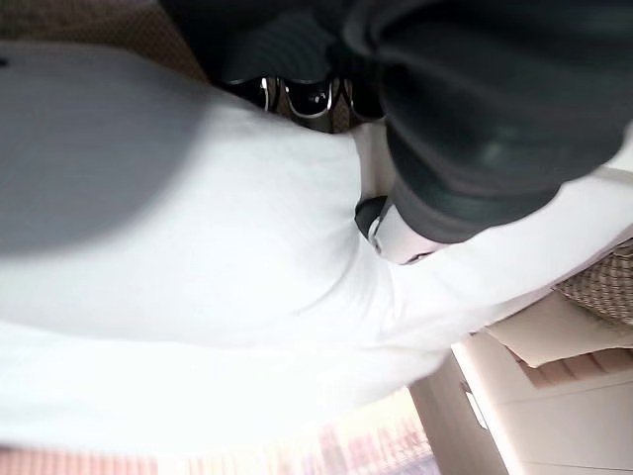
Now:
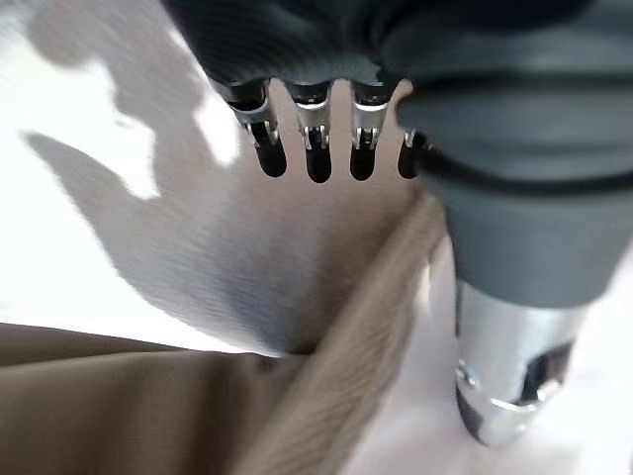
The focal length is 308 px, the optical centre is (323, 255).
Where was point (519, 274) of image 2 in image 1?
moved
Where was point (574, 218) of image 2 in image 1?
moved
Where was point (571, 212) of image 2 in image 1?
moved
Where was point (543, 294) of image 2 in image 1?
moved
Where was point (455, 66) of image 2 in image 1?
on the gripper
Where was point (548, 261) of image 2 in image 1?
moved
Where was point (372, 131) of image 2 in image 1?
moved
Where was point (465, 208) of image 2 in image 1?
on the gripper
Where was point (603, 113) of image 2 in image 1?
moved
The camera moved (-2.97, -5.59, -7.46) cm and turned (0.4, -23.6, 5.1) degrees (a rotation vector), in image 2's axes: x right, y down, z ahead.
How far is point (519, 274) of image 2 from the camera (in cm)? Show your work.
In image 1: it moved, so can't triangulate
Estimated depth ≈ 8.2 cm
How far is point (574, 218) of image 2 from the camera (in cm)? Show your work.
In image 1: it moved, so can't triangulate
Estimated depth ≈ 6.6 cm
